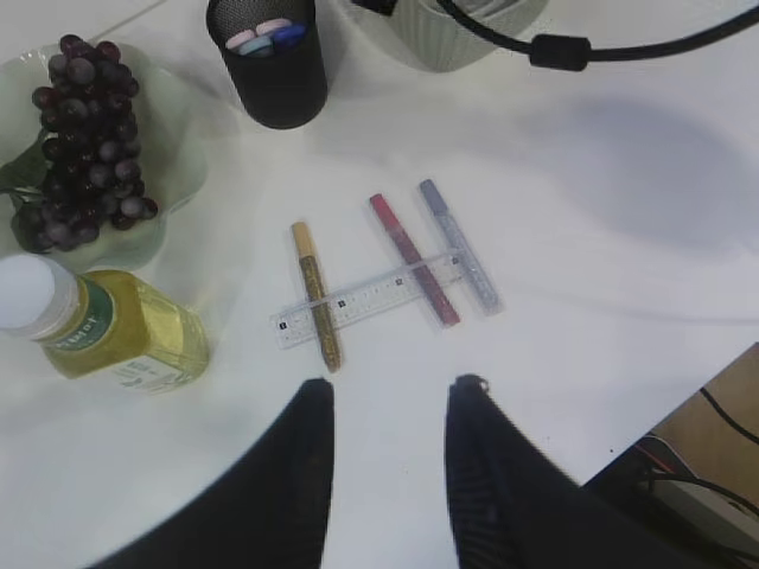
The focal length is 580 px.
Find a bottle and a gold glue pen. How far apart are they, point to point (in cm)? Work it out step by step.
Bottle: at (101, 325), depth ≈ 32.4 cm
Gold glue pen: at (304, 243), depth ≈ 49.1 cm
Offset across the image ≈ 10.3 cm
Depth offset = 49.1 - 32.4 = 16.7 cm
Total distance = √(offset across the image² + depth offset²) = √(10.3² + 16.7²) = 19.6 cm
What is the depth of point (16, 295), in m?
0.280
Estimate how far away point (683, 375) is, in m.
0.464
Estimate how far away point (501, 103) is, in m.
0.536
